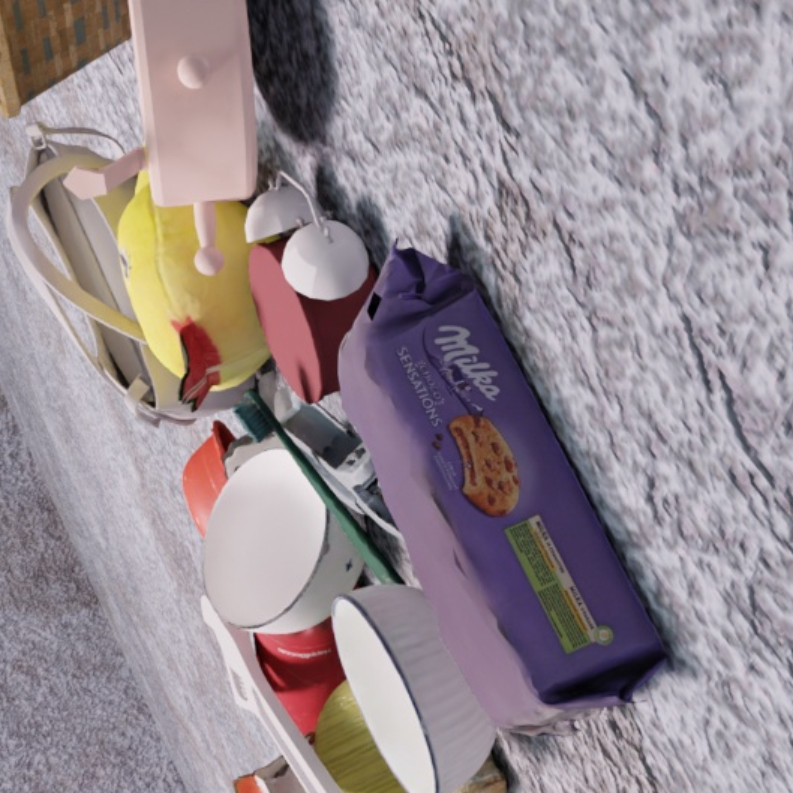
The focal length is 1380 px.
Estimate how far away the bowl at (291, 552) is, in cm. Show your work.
Endpoints: (228, 476), (327, 619)
Physical size ≈ 10.6 cm
Size in the image = √((327 - 228)² + (619 - 476)²) = 174 px
Depth = focal length · physical size / size in the image = 1380 · 10.6 / 174 = 84.1 cm
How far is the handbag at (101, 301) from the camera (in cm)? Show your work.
Endpoints: (29, 125), (213, 416)
Physical size ≈ 21.5 cm
Size in the image = √((213 - 29)² + (416 - 125)²) = 344 px
Depth = focal length · physical size / size in the image = 1380 · 21.5 / 344 = 86.2 cm
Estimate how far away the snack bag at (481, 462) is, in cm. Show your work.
Endpoints: (390, 251), (622, 704)
Physical size ≈ 21.1 cm
Size in the image = √((622 - 390)² + (704 - 251)²) = 509 px
Depth = focal length · physical size / size in the image = 1380 · 21.1 / 509 = 57.2 cm
